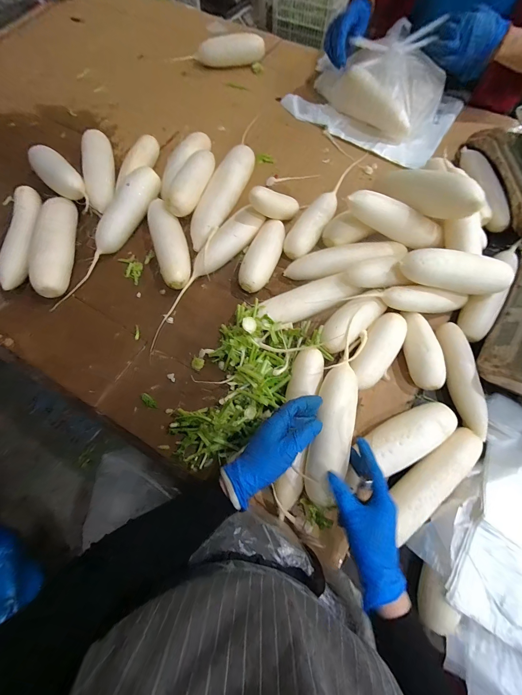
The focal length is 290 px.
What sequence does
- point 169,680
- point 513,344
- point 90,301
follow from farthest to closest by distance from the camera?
point 90,301 → point 513,344 → point 169,680

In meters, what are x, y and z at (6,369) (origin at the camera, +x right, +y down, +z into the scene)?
(-1.342, 0.114, 1.501)

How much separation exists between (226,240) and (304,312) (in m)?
0.215

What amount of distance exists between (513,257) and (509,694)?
0.730 meters

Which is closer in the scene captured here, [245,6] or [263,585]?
[263,585]

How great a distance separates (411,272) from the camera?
0.502 metres

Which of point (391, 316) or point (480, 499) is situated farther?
point (391, 316)

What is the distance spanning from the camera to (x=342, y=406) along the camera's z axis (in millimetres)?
438

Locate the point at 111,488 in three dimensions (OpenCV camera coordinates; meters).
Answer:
(-0.275, 0.260, 0.525)

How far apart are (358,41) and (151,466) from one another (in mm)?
1066

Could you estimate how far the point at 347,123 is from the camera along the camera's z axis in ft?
2.457

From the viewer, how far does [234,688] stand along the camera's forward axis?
0.583 feet

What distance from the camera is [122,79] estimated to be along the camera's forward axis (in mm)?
809

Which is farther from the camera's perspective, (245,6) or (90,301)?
(245,6)

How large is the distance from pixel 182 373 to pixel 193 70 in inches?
35.77

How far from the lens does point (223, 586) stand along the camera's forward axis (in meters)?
0.264

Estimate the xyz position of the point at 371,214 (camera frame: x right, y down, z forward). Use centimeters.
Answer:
(20.8, -25.2, 53.9)

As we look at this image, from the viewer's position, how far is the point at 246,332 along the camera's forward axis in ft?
1.703

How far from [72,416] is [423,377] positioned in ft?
5.367

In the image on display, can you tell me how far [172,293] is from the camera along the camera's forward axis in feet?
1.929

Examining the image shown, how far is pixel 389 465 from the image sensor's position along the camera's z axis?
0.450 m

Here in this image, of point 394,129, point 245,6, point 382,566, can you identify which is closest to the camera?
point 382,566

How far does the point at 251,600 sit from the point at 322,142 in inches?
36.43
